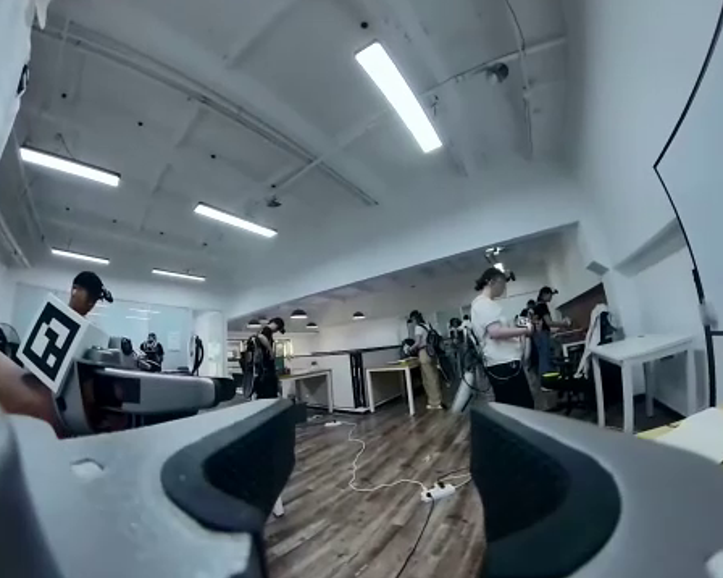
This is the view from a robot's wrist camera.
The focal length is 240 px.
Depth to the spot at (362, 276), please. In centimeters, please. 404.1 cm
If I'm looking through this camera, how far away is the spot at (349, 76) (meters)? 1.972 m
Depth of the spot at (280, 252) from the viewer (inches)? 215.8 in
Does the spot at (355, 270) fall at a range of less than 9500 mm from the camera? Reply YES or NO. YES
